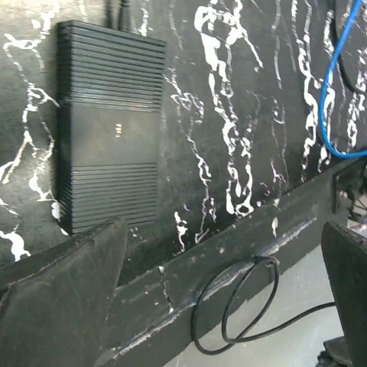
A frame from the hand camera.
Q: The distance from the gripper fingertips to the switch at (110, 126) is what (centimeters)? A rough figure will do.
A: 12cm
